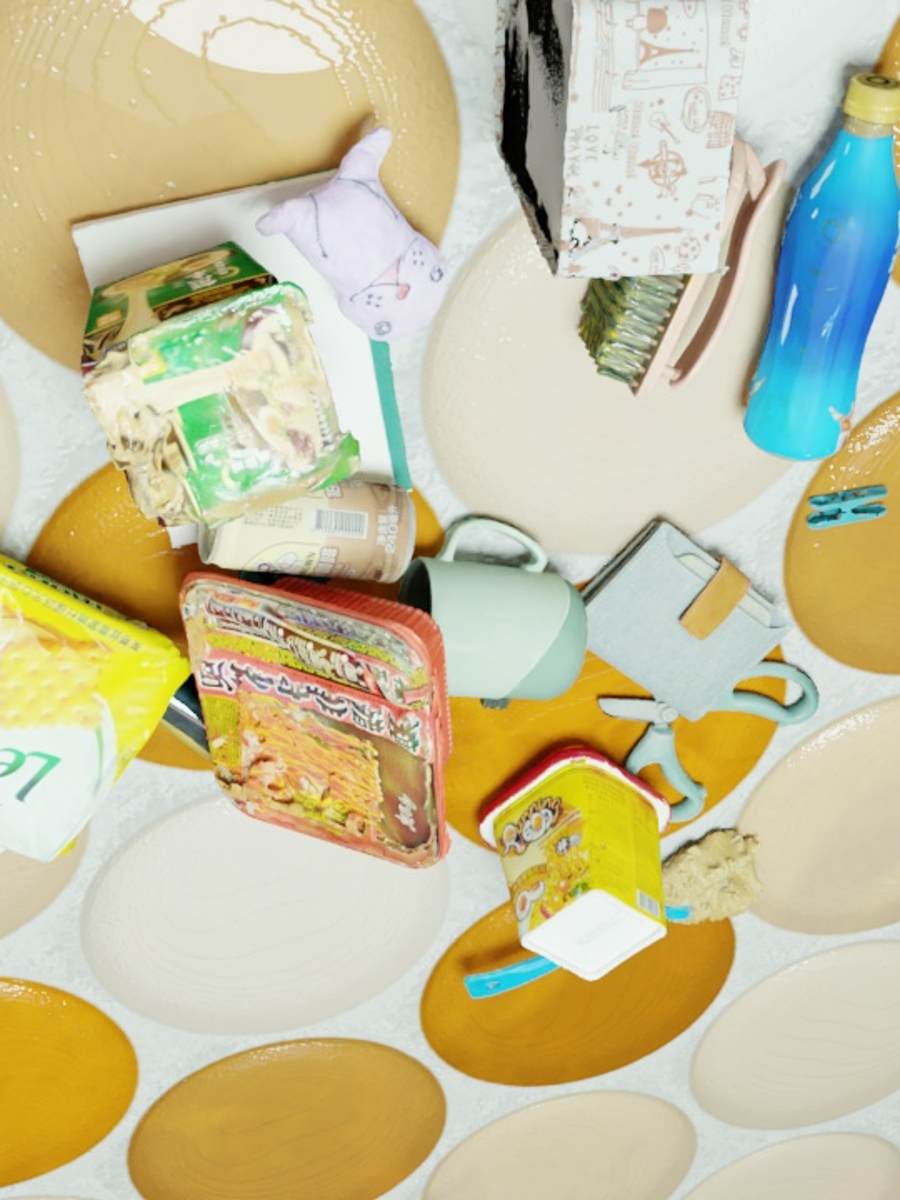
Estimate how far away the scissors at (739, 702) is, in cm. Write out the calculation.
Edges: (626, 757), (813, 714)
Real size across the line of sight ≈ 13.8 cm
Size in the image = sqrt((813 - 626)^2 + (757 - 714)^2) = 192 px
Focal length ≈ 1530 px
Depth = focal length * real size / size in the image = 1530 * 13.8 / 192 = 110.0 cm
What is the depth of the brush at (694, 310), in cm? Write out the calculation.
Edges: (755, 152), (597, 373)
Real size across the line of sight ≈ 14.9 cm
Size in the image = sqrt((755 - 597)^2 + (373 - 152)^2) = 272 px
Depth = focal length * real size / size in the image = 1530 * 14.9 / 272 = 83.8 cm
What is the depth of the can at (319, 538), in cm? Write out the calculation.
Edges: (199, 527), (413, 545)
Real size across the line of sight ≈ 12.4 cm
Size in the image = sqrt((413 - 199)^2 + (545 - 527)^2) = 215 px
Depth = focal length * real size / size in the image = 1530 * 12.4 / 215 = 88.2 cm
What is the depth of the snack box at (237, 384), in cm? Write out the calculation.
Edges: (164, 264), (252, 511)
Real size across the line of sight ≈ 13.3 cm
Size in the image = sqrt((252 - 164)^2 + (511 - 264)^2) = 262 px
Depth = focal length * real size / size in the image = 1530 * 13.3 / 262 = 77.7 cm
